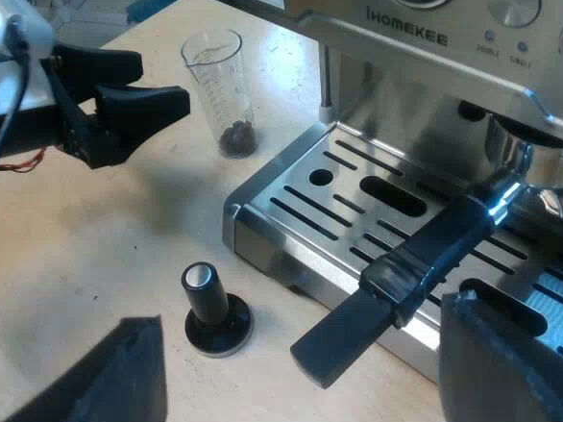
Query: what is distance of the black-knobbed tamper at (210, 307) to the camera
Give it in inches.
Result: 16.1
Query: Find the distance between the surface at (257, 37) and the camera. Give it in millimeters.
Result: 700
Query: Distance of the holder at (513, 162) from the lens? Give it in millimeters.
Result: 298
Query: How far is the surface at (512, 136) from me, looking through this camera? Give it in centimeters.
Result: 28.7
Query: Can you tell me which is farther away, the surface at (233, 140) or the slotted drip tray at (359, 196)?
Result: surface at (233, 140)
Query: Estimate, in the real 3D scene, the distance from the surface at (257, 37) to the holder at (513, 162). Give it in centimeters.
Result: 46.5
